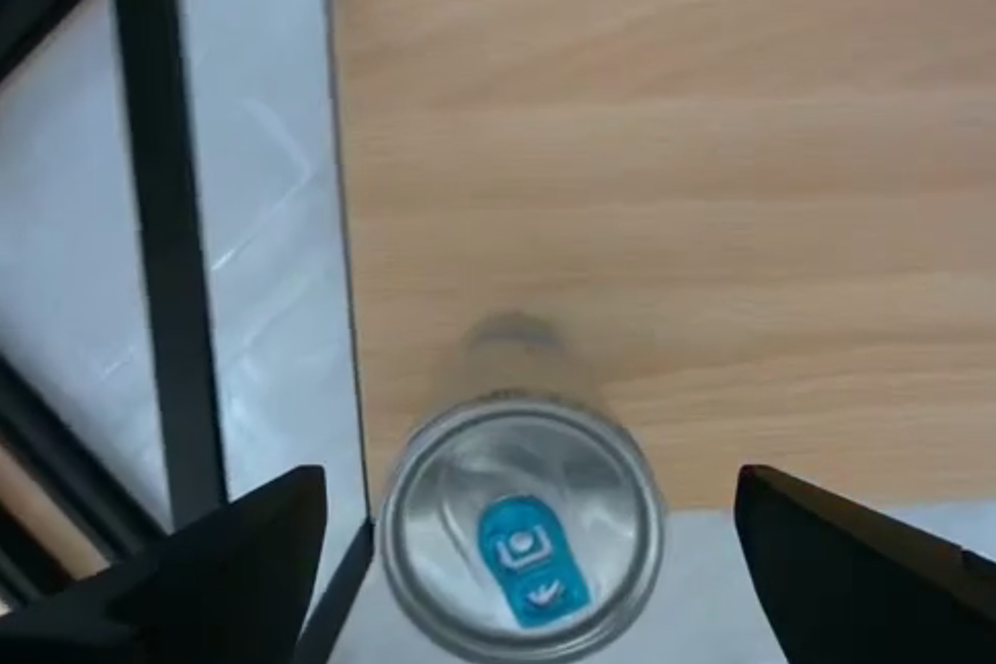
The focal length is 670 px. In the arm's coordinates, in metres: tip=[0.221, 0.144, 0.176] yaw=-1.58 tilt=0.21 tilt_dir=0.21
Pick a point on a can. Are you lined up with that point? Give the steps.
Can: at (524, 504)
Where the gripper would land: (525, 488)
Gap right in the picture ≈ 0.000 m
Gap up in the picture ≈ -0.002 m
Picture right, in the arm's axes = (cos(yaw), sin(yaw)) = (cos(-1.58), sin(-1.58)) = (-0.009, -1.000)
Picture up, in the arm's axes = (-sin(yaw), cos(yaw)) = (1.000, -0.009)
Move = gap right · picture right + gap up · picture up = 0.000 · (-0.009, -1.000) + (-0.002) · (1.000, -0.009) = (-0.002, 0.000) m
Goal = tip + move = (0.221, 0.144) + (-0.002, 0.000) = (0.219, 0.144) m
Length of the move = √((-0.002)² + 0.000²) = 0.002 m
Lined up (within 0.02 m)? 0.002 < 0.02, so yes
